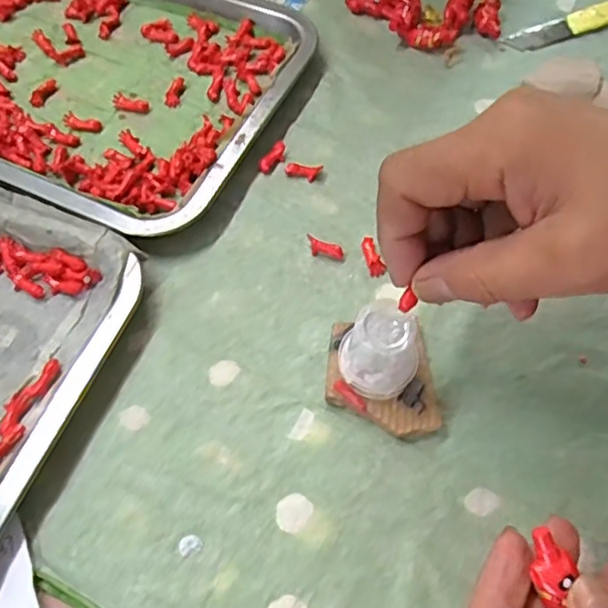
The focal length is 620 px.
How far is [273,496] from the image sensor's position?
29.2 centimetres

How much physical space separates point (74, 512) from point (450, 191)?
22.0cm

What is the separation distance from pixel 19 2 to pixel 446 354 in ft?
1.324

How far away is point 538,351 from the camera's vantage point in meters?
0.327

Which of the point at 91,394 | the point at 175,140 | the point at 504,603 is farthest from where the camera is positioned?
the point at 175,140

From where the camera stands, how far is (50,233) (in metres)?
0.343

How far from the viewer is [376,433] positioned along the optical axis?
1.002ft

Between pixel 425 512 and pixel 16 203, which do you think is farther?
pixel 16 203

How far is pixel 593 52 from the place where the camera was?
426 millimetres

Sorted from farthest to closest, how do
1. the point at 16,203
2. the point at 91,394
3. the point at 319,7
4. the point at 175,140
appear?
1. the point at 319,7
2. the point at 175,140
3. the point at 16,203
4. the point at 91,394

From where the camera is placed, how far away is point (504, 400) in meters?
0.315

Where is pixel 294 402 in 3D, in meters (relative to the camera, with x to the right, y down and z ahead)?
(-0.005, 0.049, 0.314)

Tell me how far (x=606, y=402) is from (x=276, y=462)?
6.65 inches

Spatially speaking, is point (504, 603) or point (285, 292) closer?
point (504, 603)

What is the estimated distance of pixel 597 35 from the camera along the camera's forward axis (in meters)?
0.434

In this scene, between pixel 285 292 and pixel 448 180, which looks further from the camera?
pixel 285 292

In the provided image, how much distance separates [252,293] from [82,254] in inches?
3.79

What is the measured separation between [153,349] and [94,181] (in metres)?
0.115

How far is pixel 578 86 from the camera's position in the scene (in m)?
0.397

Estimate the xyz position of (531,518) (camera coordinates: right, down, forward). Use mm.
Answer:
(104, 98, 285)

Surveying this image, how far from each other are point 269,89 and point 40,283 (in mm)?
185

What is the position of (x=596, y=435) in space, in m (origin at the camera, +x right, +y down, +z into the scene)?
(0.144, 0.065, 0.307)

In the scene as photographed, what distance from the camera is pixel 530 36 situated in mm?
438
